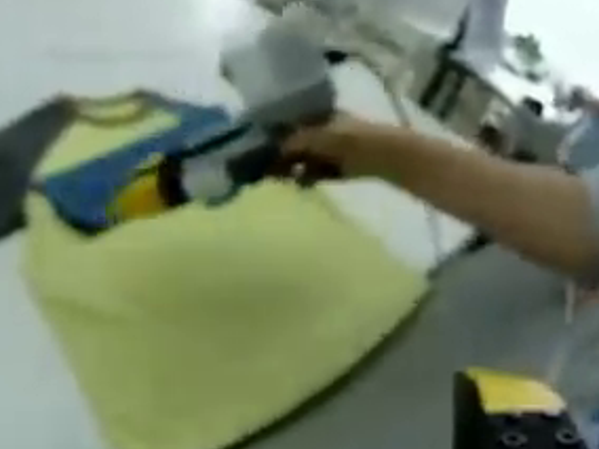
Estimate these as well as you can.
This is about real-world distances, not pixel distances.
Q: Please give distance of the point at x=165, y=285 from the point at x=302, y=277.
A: 5.4 inches
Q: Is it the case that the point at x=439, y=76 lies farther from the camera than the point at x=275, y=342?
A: yes
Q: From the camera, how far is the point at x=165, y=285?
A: 14.3 inches
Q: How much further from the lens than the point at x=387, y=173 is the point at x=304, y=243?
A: 6.1 inches
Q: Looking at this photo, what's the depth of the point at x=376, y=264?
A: 19.6 inches
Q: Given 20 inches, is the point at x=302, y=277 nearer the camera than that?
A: yes
